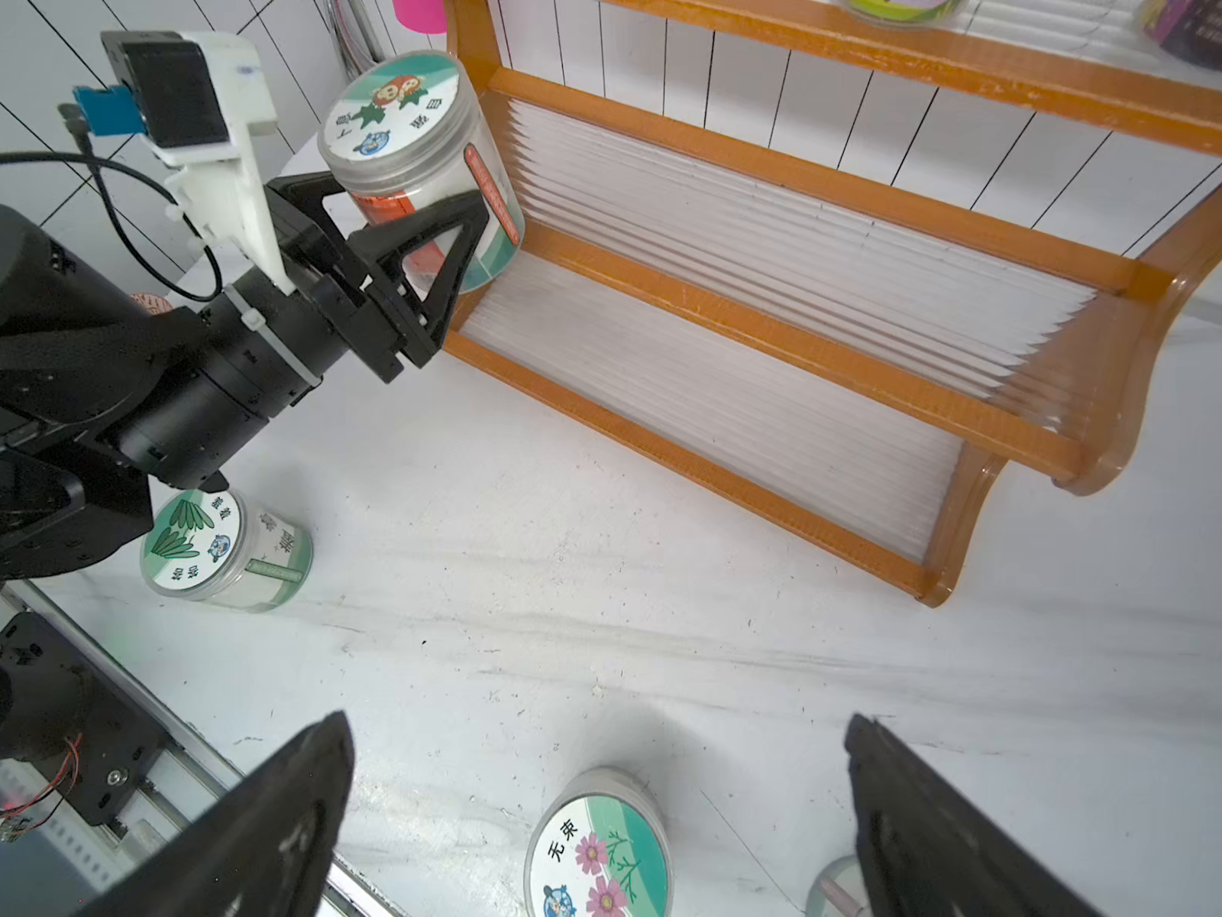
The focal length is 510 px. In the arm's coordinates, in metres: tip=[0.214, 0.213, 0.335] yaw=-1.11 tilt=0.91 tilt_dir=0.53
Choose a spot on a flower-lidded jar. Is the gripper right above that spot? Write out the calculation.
Flower-lidded jar: pixel (601, 857)
Going straight down, the gripper lands at: (632, 730)
Gap right in the picture ≈ -0.015 m
Gap up in the picture ≈ -0.058 m
Picture right, in the arm's axes = (cos(yaw), sin(yaw)) = (cos(-1.11), sin(-1.11)) = (0.445, -0.896)
Picture up, in the arm's axes = (-sin(yaw), cos(yaw)) = (0.896, 0.445)
Move = gap right × picture right + gap up × picture up = -0.015 × (0.445, -0.896) + (-0.058) × (0.896, 0.445) = (-0.059, -0.012) m
New position = tip + move = (0.214, 0.213) + (-0.059, -0.012) = (0.155, 0.201) m
Distance to move = √((-0.059)² + (-0.012)²) = 0.060 m
Lined up (within 0.02 m)? 0.060 ≥ 0.02, so no
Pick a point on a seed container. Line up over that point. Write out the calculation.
Seed container: pixel (402, 112)
Going straight down, the gripper lands at: (632, 730)
Gap right in the picture ≈ -0.111 m
Gap up in the picture ≈ 0.276 m
Picture right, in the arm's axes = (cos(yaw), sin(yaw)) = (cos(-1.11), sin(-1.11)) = (0.445, -0.896)
Picture up, in the arm's axes = (-sin(yaw), cos(yaw)) = (0.896, 0.445)
Move = gap right × picture right + gap up × picture up = -0.111 × (0.445, -0.896) + 0.276 × (0.896, 0.445) = (0.198, 0.222) m
New position = tip + move = (0.214, 0.213) + (0.198, 0.222) = (0.412, 0.435) m
Distance to move = √(0.198² + 0.222²) = 0.297 m
Already lined up (within 0.02 m)? 0.297 ≥ 0.02, so no
